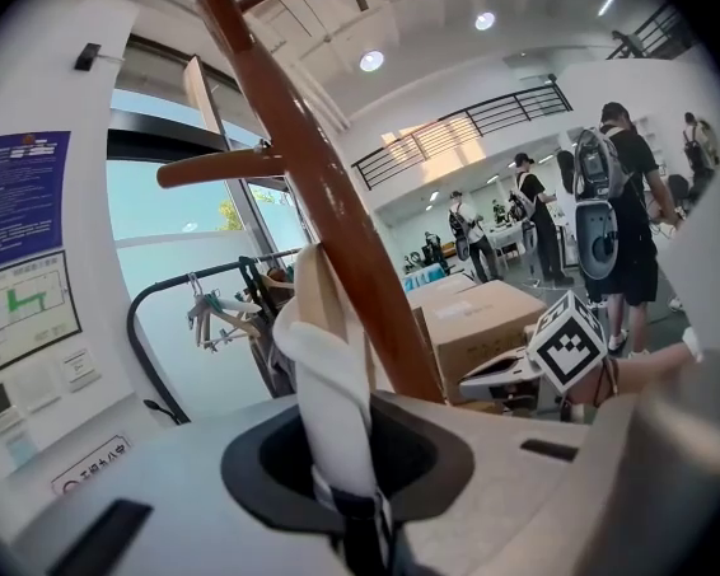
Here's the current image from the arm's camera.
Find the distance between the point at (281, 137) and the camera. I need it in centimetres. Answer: 9.8 cm
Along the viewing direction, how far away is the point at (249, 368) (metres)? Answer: 0.801 m
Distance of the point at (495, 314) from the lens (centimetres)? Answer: 53.9 cm
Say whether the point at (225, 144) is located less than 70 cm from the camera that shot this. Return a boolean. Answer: False
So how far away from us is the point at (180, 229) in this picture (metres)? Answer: 0.752 m
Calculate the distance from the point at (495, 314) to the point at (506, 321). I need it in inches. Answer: 2.4 in
